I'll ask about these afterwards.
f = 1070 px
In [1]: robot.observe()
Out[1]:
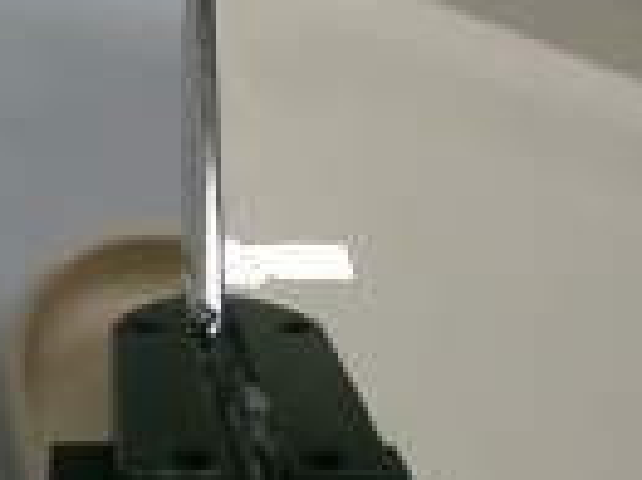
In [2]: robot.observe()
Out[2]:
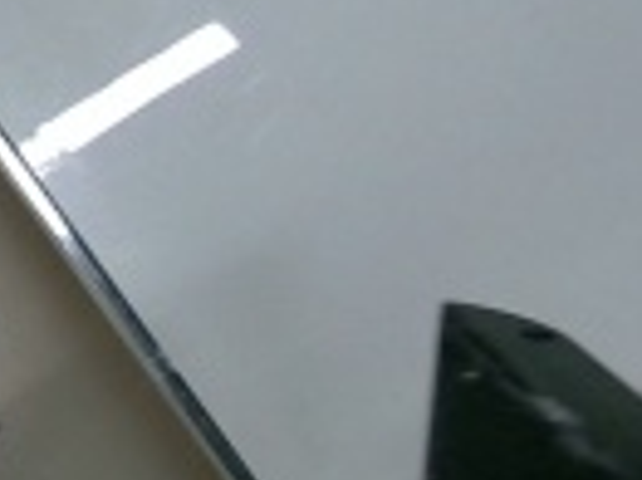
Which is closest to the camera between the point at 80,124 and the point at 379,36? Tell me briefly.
I'd say the point at 80,124.

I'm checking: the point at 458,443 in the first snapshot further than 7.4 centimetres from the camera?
yes

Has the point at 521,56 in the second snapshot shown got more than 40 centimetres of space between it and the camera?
no

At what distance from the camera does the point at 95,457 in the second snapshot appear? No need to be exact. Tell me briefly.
13 centimetres.

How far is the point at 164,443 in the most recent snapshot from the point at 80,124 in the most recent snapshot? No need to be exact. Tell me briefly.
About 4 centimetres, straight-line.

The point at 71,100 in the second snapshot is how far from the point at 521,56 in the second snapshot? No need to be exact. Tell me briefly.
About 8 centimetres.

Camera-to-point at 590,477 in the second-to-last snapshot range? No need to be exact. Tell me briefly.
Around 17 centimetres.

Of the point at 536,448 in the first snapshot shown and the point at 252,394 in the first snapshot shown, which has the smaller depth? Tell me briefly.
It's the point at 252,394 in the first snapshot shown.

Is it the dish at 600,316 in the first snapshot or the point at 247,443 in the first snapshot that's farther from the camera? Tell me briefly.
The dish at 600,316 in the first snapshot is deeper.

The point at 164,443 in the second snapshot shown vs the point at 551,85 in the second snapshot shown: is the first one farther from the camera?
no

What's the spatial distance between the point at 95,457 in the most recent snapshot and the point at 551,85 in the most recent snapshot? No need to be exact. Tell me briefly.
Around 10 centimetres.

